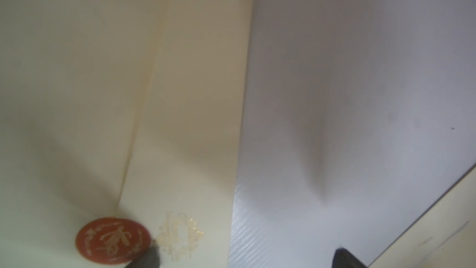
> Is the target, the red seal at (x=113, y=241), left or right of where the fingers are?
Left
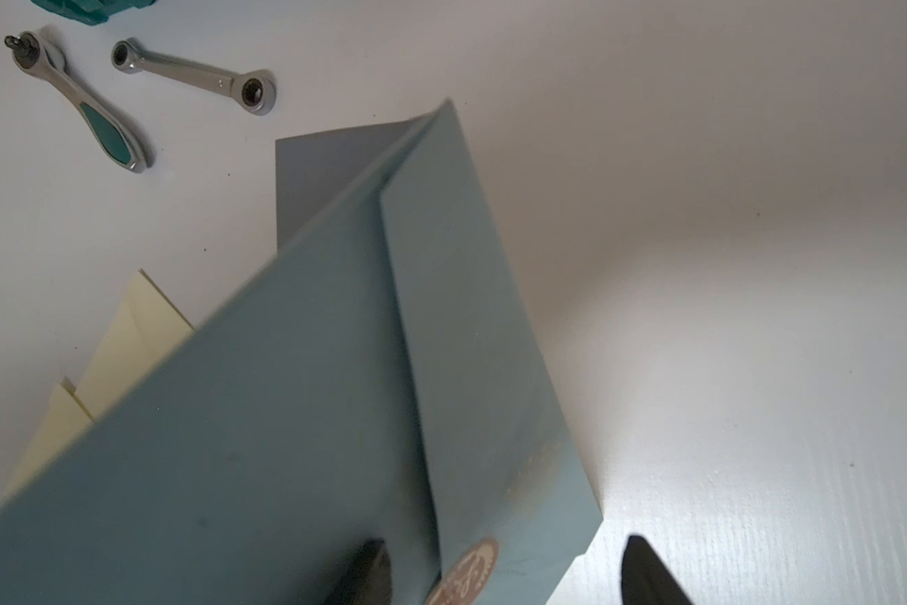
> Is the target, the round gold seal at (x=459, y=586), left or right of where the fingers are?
Left
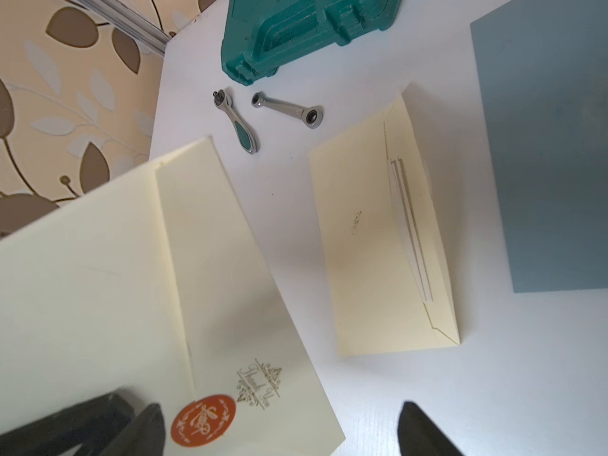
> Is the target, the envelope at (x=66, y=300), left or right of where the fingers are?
Left
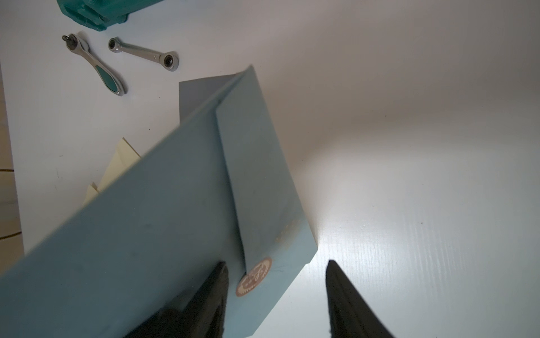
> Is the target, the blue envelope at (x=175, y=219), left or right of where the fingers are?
Left
